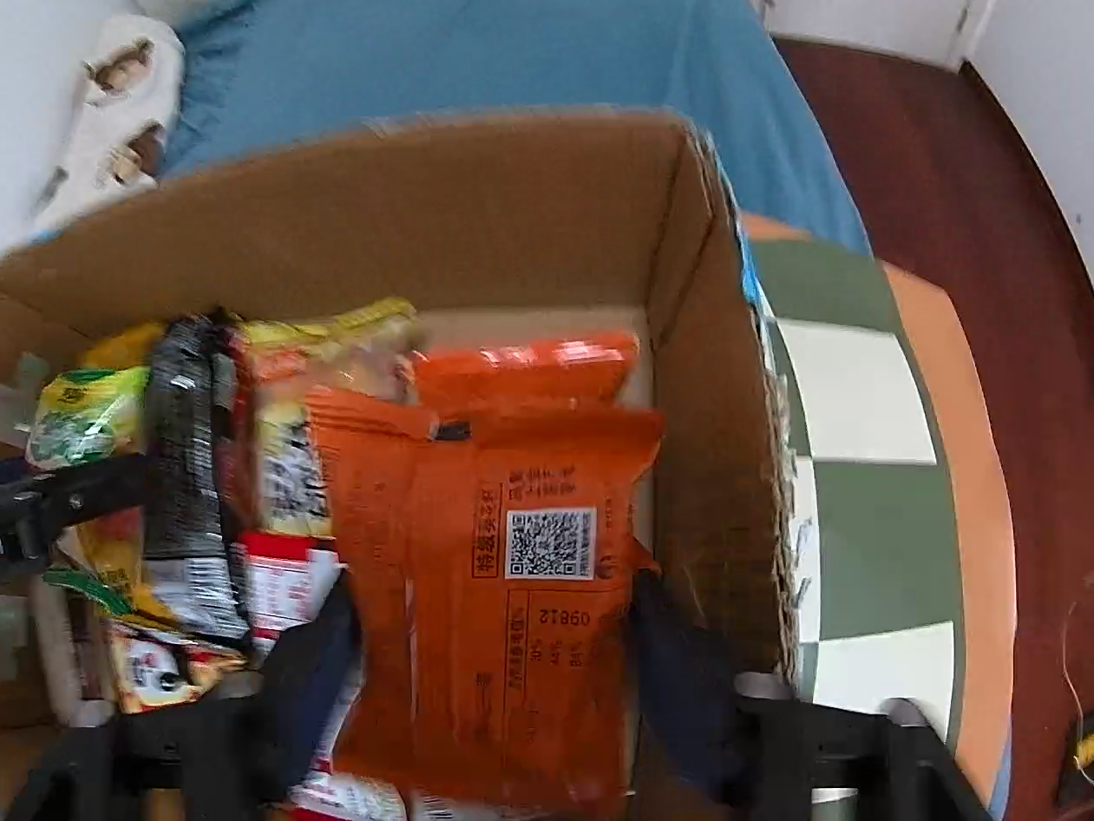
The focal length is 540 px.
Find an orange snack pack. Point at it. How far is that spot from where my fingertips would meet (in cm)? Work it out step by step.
Where the fingertips would meet: pixel (501, 588), depth ≈ 12.9 cm
Orange snack pack: pixel (588, 367), depth ≈ 18.7 cm
Forward = object depth - fingertip depth = 18.7 - 12.9 = 5.8 cm
Right of the fingertips ≈ 3.1 cm
Down from the fingertips ≈ -6.2 cm
Straight-line distance = sqrt(forward^2 + right^2 + down^2) = sqrt(5.8^2 + 3.1^2 + (-6.2)^2) = 9.0 cm
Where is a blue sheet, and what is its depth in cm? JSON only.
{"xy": [627, 10], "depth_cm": 67.0}
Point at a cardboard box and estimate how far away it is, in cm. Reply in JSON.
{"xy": [598, 211], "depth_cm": 16.0}
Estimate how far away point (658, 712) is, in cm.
8.8
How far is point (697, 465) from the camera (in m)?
0.15
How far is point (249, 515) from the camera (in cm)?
21.2
